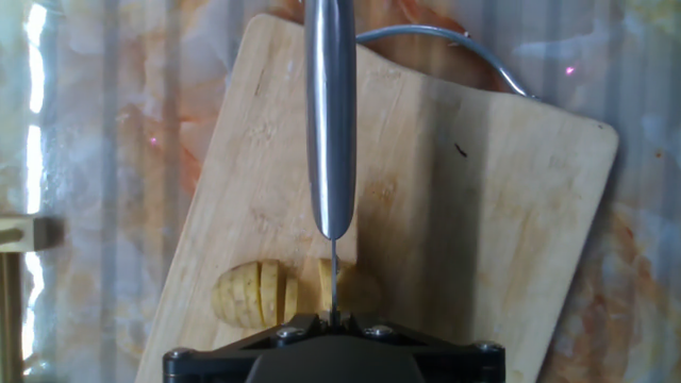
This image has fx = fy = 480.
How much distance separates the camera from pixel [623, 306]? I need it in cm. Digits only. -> 30.9
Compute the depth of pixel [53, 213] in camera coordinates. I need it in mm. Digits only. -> 312
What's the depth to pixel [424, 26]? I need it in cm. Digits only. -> 30.0
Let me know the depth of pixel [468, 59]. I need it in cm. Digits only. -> 30.1
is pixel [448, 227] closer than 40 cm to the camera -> Yes.
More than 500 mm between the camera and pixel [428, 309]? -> No.
